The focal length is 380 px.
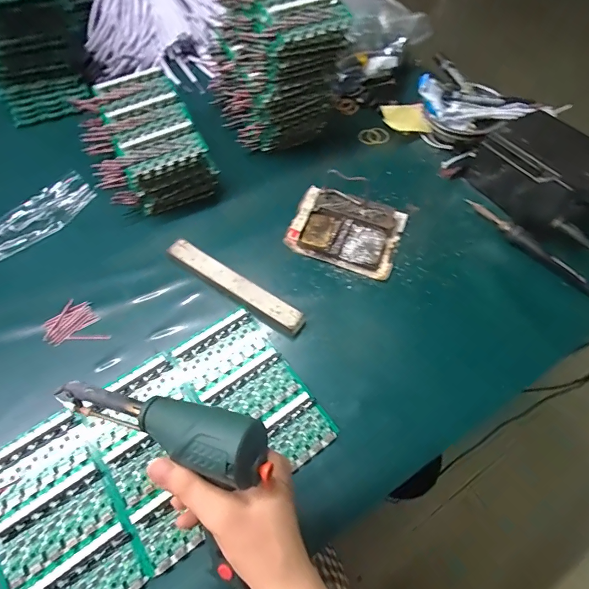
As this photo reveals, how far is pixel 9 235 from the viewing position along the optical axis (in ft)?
1.68

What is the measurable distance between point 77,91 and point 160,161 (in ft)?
0.94

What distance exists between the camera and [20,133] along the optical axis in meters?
0.60

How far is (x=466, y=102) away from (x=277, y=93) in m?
0.29

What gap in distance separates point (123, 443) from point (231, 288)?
0.665 feet

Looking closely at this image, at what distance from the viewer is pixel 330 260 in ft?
1.65

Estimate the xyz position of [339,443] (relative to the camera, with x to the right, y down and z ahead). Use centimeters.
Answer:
(4.7, 15.5, 39.1)

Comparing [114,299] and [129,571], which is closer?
[129,571]

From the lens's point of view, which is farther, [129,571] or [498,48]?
[498,48]

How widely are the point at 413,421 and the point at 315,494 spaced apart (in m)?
0.13

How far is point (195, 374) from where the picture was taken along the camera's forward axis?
16.74 inches

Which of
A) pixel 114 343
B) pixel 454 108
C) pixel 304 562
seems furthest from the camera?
pixel 454 108

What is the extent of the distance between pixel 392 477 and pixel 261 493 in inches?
7.05

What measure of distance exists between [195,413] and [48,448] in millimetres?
222

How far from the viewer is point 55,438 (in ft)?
1.25

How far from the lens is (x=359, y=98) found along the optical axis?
2.118 ft

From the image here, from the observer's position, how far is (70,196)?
1.768 feet

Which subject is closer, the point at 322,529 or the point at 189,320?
the point at 322,529

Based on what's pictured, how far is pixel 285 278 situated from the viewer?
49.2cm

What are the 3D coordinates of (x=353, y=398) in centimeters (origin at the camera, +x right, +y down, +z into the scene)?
(6.4, 11.4, 41.5)

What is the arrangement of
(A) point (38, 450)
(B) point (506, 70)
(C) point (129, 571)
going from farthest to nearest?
(B) point (506, 70) > (A) point (38, 450) > (C) point (129, 571)

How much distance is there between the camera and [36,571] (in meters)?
0.33

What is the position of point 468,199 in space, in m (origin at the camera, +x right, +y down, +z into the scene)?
(0.258, -0.140, 0.559)
